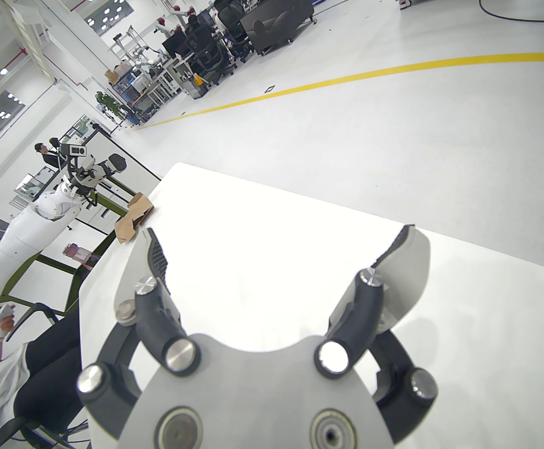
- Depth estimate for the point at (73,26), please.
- 4.24 meters.
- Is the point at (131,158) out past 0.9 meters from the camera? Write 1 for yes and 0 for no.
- 1
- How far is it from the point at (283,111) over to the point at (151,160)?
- 2.46 meters.
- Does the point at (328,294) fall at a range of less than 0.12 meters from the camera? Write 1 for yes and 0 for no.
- 0
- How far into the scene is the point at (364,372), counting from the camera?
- 0.18 meters.
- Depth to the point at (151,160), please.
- 3.28 meters.
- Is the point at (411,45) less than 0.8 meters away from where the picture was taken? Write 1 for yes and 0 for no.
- 0
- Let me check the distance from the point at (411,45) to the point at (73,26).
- 7.13 meters.
